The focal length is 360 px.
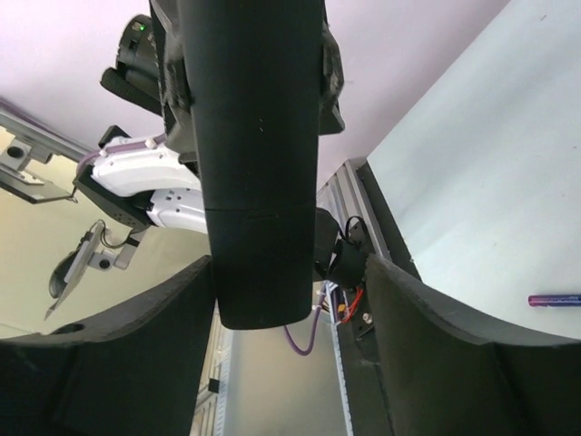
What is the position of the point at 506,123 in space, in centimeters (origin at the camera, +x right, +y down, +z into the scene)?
(27.0, -12.4, 44.8)

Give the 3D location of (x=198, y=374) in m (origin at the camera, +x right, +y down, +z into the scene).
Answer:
(-0.032, 0.052, 0.118)

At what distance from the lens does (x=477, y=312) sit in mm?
84

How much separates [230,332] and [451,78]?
2.413 ft

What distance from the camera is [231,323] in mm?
140

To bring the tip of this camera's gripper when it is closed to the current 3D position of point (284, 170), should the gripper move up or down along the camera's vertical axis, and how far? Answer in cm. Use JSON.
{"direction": "up", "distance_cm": 3.3}

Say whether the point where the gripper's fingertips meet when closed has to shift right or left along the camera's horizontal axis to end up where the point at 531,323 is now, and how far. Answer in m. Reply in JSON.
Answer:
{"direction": "right", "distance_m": 0.214}

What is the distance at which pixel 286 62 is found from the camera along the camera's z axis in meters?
0.10

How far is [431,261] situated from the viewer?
0.45 m

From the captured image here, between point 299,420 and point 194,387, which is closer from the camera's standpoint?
point 194,387

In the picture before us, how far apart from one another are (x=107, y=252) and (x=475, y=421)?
35.82 inches

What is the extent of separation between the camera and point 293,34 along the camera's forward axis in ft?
0.31

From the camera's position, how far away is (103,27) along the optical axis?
1.968 ft

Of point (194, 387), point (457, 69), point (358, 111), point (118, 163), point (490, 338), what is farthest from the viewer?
point (358, 111)

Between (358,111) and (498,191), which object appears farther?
(358,111)

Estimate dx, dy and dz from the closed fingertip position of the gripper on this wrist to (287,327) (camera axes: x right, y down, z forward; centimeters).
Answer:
(-1.2, 18.5, 51.8)

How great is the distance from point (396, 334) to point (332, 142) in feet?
2.21

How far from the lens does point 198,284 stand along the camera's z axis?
11.8 centimetres

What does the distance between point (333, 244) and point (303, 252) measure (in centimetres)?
36.9

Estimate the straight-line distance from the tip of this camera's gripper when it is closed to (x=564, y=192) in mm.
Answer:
332

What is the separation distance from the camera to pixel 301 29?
95 millimetres

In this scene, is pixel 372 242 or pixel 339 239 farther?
pixel 372 242

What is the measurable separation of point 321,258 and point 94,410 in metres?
0.42

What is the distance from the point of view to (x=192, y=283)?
0.11 metres

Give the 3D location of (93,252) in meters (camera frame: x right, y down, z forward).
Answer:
(-0.465, 0.076, 0.815)

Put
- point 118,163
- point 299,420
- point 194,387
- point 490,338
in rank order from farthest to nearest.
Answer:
point 299,420 → point 118,163 → point 194,387 → point 490,338

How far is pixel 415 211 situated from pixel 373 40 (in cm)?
32.5
